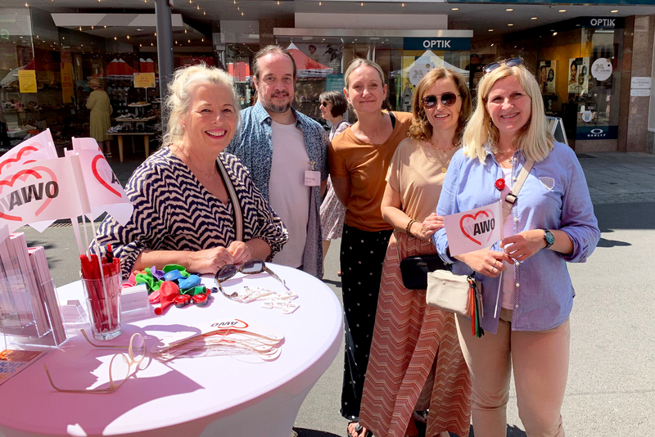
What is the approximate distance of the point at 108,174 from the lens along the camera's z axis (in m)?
1.56

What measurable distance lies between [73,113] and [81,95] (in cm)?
61

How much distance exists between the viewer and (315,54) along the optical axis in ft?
41.2

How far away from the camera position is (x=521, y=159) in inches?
88.2

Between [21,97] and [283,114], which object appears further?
[21,97]

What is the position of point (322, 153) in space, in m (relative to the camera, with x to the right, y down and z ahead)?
(-0.03, -0.40, 3.26)

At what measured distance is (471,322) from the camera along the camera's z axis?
2336mm

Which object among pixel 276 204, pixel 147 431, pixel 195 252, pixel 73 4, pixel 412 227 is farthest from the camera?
pixel 73 4

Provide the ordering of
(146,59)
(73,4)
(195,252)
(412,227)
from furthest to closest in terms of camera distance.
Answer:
(146,59) > (73,4) > (412,227) > (195,252)

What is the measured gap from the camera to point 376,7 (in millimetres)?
11734

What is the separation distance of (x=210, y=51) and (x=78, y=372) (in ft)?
56.0

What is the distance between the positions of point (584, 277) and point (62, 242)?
616 centimetres

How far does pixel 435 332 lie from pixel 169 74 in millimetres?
3425

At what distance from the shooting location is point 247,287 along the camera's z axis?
6.40 ft

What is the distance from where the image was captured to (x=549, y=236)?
2.08 metres

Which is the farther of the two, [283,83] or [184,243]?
[283,83]

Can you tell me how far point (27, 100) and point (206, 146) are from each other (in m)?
12.8

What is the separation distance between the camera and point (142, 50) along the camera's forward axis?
15.5 m

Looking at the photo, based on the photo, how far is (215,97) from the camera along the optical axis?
7.56 ft

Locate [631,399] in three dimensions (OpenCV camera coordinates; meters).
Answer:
(1.85, 1.10, 3.25)

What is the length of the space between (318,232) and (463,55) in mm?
11176

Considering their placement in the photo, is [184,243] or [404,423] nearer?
[184,243]

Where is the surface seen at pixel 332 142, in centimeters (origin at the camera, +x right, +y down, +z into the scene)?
(3, -46, 327)
